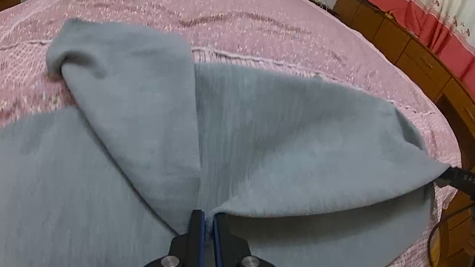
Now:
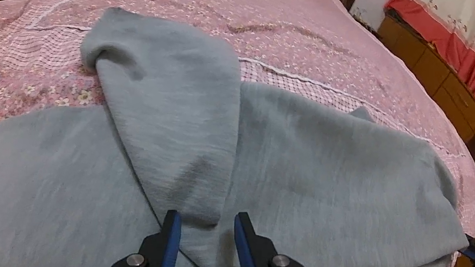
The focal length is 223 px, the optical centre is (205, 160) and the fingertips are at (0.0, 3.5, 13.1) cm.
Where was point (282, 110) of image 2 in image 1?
[236, 82]
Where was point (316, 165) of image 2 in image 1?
[276, 125]
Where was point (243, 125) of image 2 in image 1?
[202, 97]
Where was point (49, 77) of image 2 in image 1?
[19, 90]
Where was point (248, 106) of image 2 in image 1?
[204, 82]
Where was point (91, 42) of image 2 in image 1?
[54, 51]
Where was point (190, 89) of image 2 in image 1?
[150, 77]
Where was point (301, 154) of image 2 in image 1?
[260, 116]
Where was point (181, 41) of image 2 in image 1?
[137, 39]
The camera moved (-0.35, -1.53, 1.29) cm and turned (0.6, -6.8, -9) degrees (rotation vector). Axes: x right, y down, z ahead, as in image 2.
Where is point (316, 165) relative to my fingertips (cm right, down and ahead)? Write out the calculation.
Match in image 1: (276, 125)
Lens distortion: too large to triangulate
Depth ≈ 14.6 cm
Right of the camera ≈ 7.9 cm
Down from the camera ≈ 0.4 cm
Offset = (right, down, depth) - fingertips = (7.9, 0.4, 14.6) - (0.0, 3.5, 13.1) = (7.9, -3.1, 1.5) cm
Would closing now pinch that exact spot? no
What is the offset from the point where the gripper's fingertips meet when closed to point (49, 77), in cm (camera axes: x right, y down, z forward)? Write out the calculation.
Match in image 1: (19, 90)
Lens distortion: too large to triangulate
Depth ≈ 15.7 cm
Right of the camera ≈ -14.3 cm
Down from the camera ≈ -7.6 cm
Offset = (right, down, depth) - fingertips = (-14.3, -7.6, 15.7) - (0.0, 3.5, 13.1) = (-14.3, -11.1, 2.6) cm
Would closing now pinch that exact spot? no
